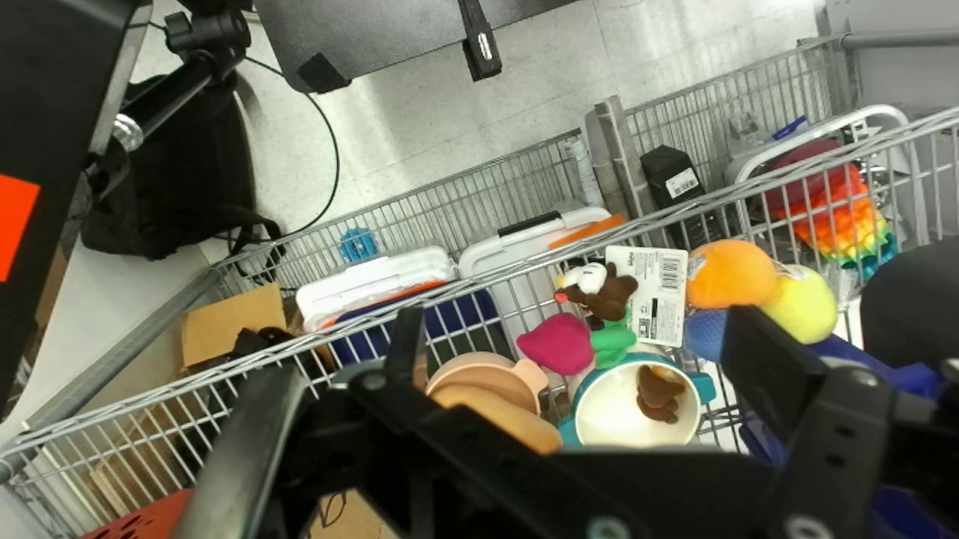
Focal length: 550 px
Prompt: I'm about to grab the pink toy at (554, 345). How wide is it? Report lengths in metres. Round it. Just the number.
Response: 0.06

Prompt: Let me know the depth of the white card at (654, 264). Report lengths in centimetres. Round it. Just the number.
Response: 53

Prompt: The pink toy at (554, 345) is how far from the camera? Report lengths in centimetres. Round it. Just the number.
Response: 55

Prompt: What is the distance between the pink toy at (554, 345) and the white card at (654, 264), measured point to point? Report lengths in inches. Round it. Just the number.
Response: 5

